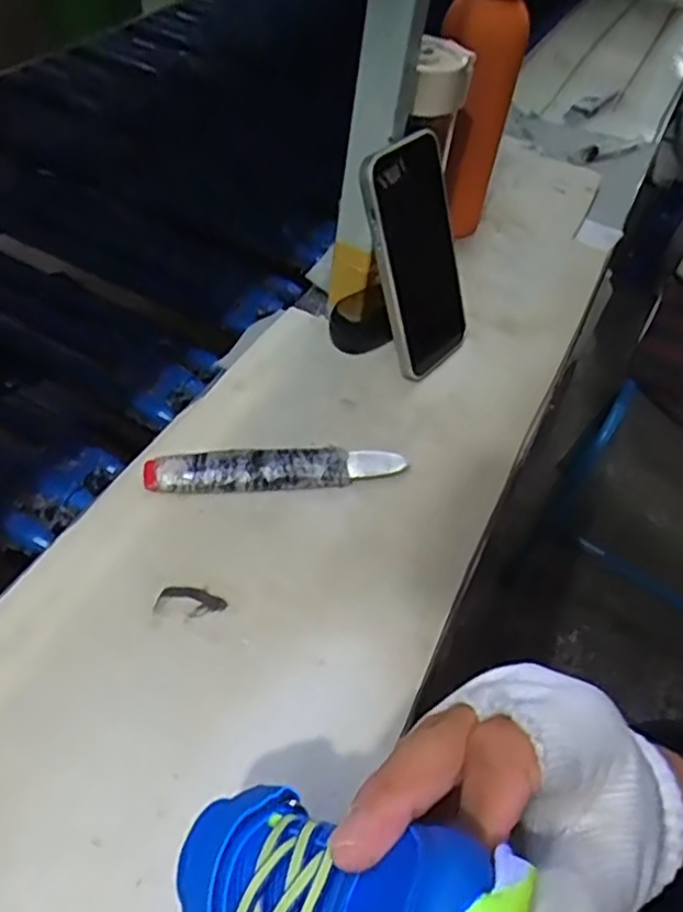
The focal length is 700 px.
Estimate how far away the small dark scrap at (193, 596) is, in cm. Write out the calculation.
Edges: (158, 595), (227, 608)
True size across the line of sight ≈ 3.9 cm
Apparent size = √((227 - 158)² + (608 - 595)²) = 70 px
Distance from the camera = focal length × true size / apparent size = 700 × 3.9 / 70 = 39.0 cm
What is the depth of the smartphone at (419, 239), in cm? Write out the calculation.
Edges: (395, 143), (433, 370)
True size across the line of sight ≈ 16.2 cm
Apparent size = √((433 - 395)² + (370 - 143)²) = 230 px
Distance from the camera = focal length × true size / apparent size = 700 × 16.2 / 230 = 49.3 cm
